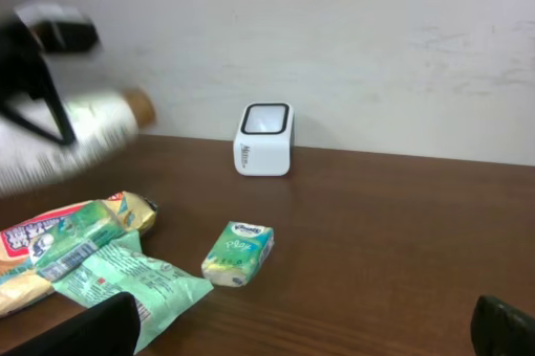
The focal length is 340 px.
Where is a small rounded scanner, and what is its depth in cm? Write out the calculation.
Position in the image: (265, 134)
Endpoints: (235, 139), (293, 139)
Size in the image = 293 - 235 = 58 px
Real size ~ 9.2 cm
Depth = focal length * real size / size in the image = 340 * 9.2 / 58 = 53.9 cm
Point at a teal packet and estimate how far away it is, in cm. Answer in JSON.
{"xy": [115, 271], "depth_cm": 30.0}
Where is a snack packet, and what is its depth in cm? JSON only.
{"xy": [8, 287], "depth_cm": 30.2}
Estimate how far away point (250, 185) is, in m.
0.527
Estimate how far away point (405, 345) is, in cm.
27.9
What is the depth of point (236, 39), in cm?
58.8
